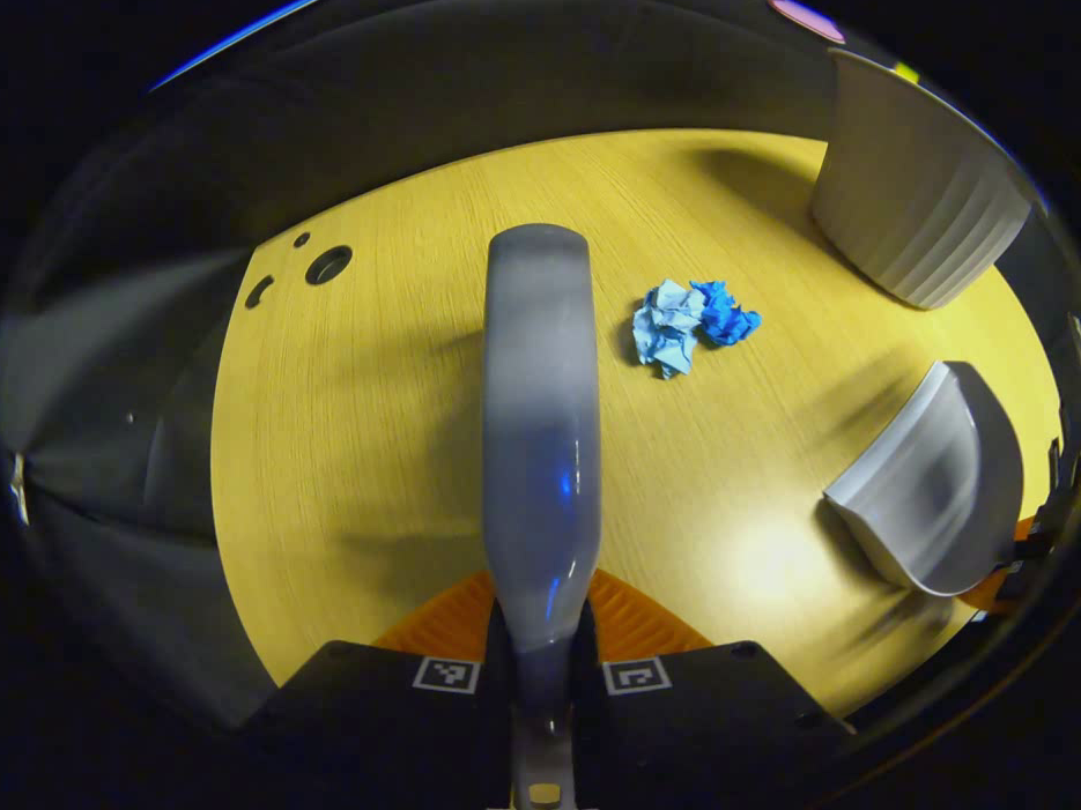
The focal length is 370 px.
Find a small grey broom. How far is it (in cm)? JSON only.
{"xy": [540, 417], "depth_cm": 10.4}
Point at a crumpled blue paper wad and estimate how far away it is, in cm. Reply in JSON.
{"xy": [689, 322], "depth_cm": 19.0}
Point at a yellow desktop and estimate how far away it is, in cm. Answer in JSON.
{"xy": [360, 440], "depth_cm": 20.5}
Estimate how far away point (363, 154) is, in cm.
25.2
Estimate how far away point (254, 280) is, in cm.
29.3
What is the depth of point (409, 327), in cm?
23.3
